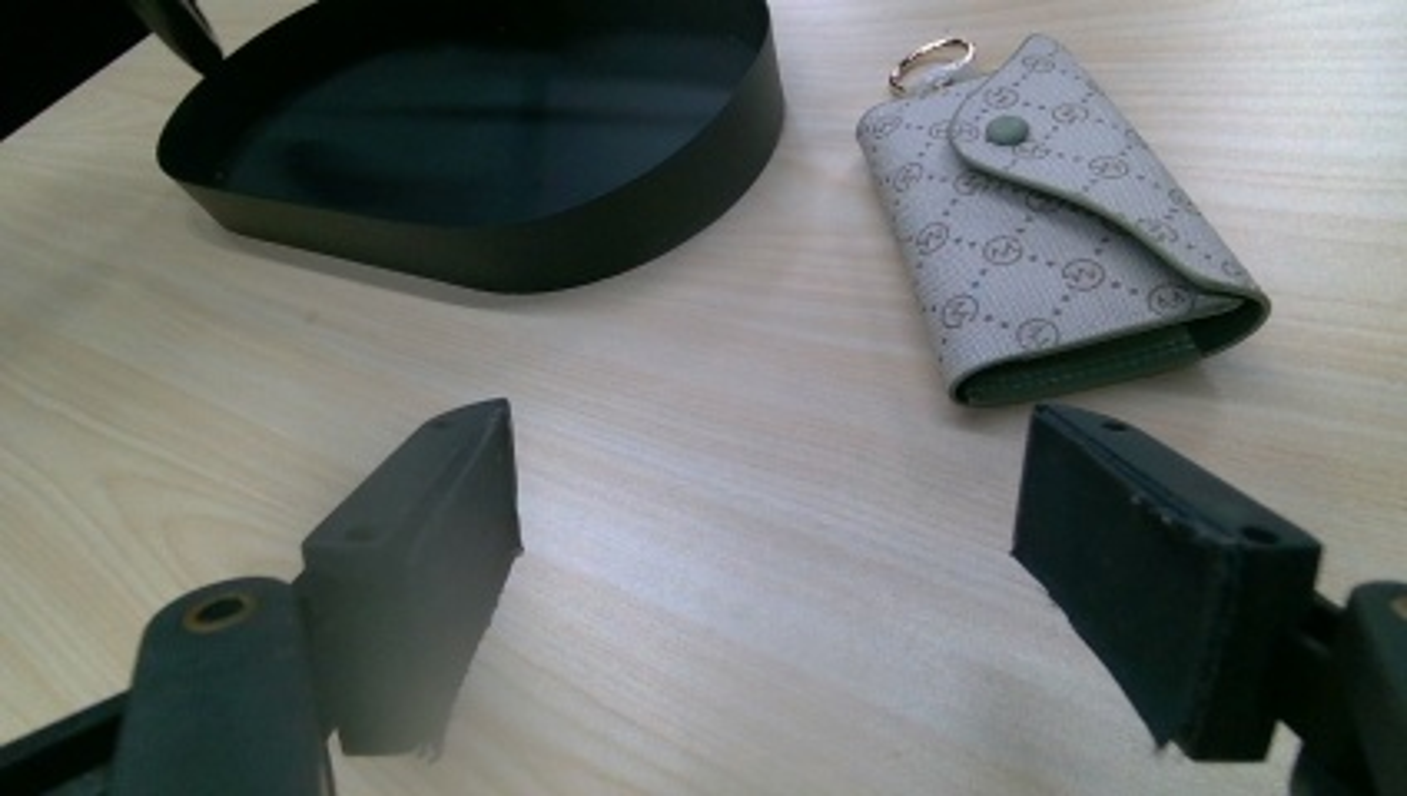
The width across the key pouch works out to 62 millimeters.
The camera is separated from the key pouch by 156 millimeters.
